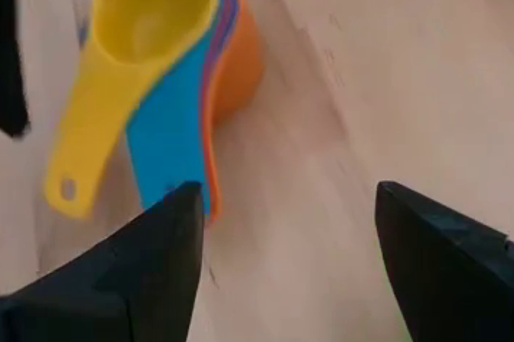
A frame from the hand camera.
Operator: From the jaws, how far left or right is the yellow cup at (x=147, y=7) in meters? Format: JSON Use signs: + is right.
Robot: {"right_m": -0.064}
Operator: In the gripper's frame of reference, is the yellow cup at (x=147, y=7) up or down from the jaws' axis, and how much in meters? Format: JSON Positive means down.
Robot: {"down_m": -0.025}
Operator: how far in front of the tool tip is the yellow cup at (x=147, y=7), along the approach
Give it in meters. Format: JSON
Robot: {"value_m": 0.148}
